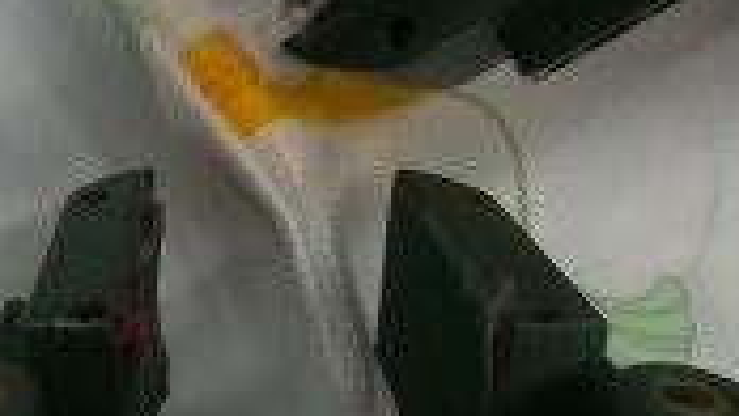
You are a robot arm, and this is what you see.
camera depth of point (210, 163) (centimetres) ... 12.8
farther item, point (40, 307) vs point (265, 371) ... point (265, 371)
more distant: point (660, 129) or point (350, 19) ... point (660, 129)
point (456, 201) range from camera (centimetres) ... 9.5
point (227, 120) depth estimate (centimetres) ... 9.6
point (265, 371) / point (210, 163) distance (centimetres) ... 3.0
